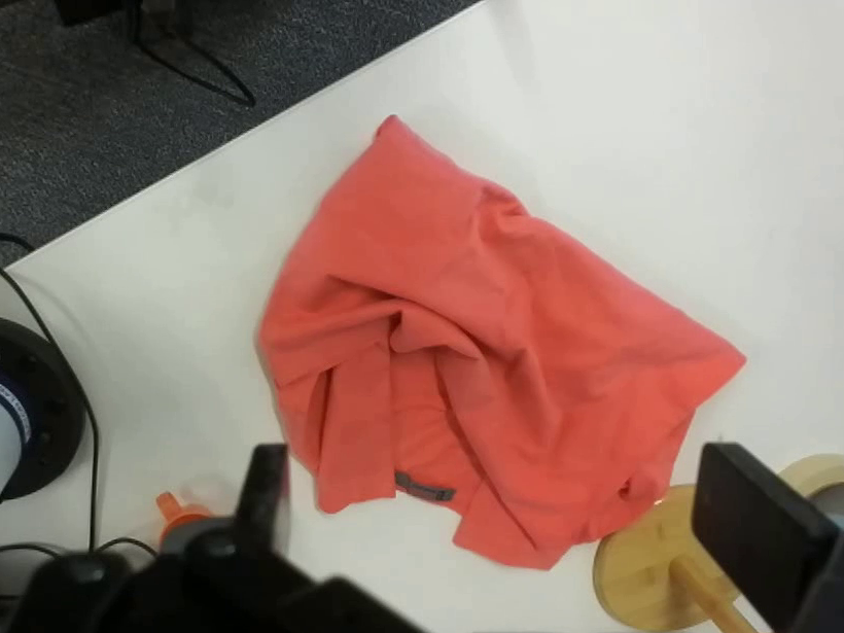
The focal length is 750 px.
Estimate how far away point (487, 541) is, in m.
0.70
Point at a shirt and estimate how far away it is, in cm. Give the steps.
Pixel: (557, 309)
Opposite edges: (394, 496), (566, 234)
Size in the image = √((566 - 394)² + (496 - 234)²) = 313 px
Real size ≈ 26.9 cm
Depth = focal length × real size / size in the image = 750 × 26.9 / 313 = 64.5 cm
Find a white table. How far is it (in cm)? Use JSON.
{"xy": [795, 206], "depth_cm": 62.7}
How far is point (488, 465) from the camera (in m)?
0.67
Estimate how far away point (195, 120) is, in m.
1.26
